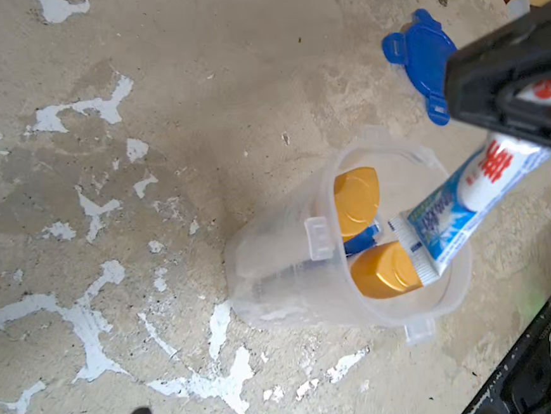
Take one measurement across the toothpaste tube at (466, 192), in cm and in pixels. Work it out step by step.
Physical span ≈ 5.7 cm
Edges: (408, 255), (515, 139)
Apparent span = √((515 − 408)² + (255 − 139)²) = 158 px
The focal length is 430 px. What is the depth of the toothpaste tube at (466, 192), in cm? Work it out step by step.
Distance = focal length × physical span / apparent span = 430 × 5.7 / 158 = 15.5 cm
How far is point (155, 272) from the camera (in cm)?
25.8
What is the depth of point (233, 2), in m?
0.344
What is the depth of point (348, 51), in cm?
39.9
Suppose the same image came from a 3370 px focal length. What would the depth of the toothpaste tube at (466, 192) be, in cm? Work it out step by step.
Distance = focal length × physical span / apparent span = 3370 × 5.7 / 158 = 121.6 cm
